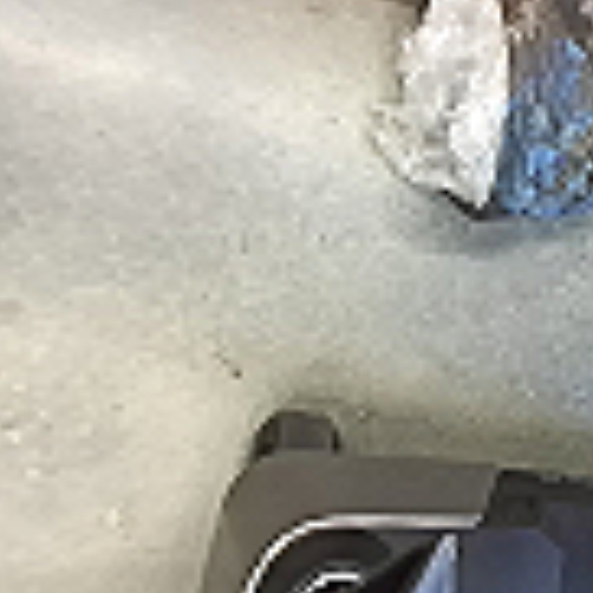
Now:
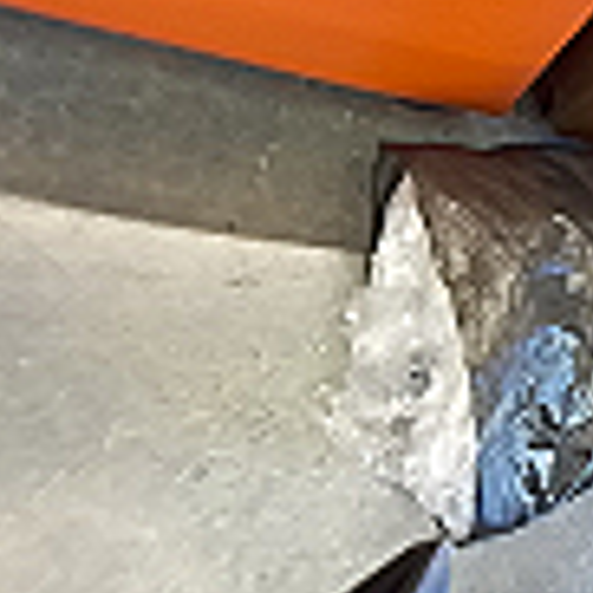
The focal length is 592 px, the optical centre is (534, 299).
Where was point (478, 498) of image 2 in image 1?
[498, 169]
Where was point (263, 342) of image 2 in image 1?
[332, 61]
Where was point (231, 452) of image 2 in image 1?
[304, 142]
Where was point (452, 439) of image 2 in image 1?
[488, 104]
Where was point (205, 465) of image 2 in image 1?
[284, 147]
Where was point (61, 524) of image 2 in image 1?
[181, 165]
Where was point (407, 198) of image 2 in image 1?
out of view
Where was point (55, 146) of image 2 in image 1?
out of view
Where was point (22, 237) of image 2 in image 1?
out of view
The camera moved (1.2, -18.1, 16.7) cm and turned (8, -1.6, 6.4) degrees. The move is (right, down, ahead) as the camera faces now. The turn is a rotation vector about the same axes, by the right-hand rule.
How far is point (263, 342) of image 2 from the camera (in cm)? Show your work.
Match in image 1: (332, 61)
Lens distortion: small
Without the rotation = (332, 61) rotated by (-8, 1.6, -6.4) degrees = (339, 175)
Shift in y = 175 − 342 = -167 px
Pixels from centre = 175 − 299 = -124 px
Depth = (focal length × move down − pixels from centre × move ahead) / shift = (592 × (-18.1) − (-124) × 16.7) / (-167) = (-10715.2 − (-2070.8)) / (-167) = -8644.4 / (-167) = 51.8 cm
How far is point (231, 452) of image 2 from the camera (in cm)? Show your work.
Match in image 1: (304, 142)
Lens distortion: small
Without the rotation = (304, 142) rotated by (-8, 1.6, -6.4) degrees = (317, 253)
Shift in y = 253 − 452 = -199 px
Pixels from centre = 253 − 299 = -46 px
Depth = (focal length × move down − pixels from centre × move ahead) / shift = (592 × (-18.1) − (-46) × 16.7) / (-199) = (-10715.2 − (-768.2)) / (-199) = -9947 / (-199) = 50.0 cm
